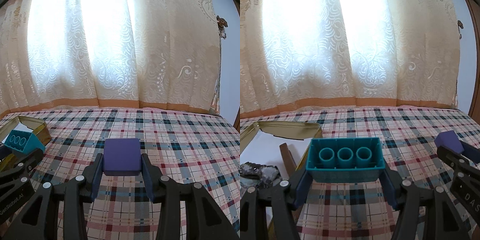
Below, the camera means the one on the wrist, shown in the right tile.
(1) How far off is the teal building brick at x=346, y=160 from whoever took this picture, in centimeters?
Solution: 9.0 cm
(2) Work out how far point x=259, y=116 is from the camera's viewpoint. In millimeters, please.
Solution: 351 mm
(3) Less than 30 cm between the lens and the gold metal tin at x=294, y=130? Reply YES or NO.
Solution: YES
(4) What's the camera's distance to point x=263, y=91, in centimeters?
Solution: 31.5 cm
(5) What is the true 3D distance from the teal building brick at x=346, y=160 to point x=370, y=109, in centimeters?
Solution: 31.1 cm
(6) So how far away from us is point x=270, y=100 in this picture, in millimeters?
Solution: 339 mm
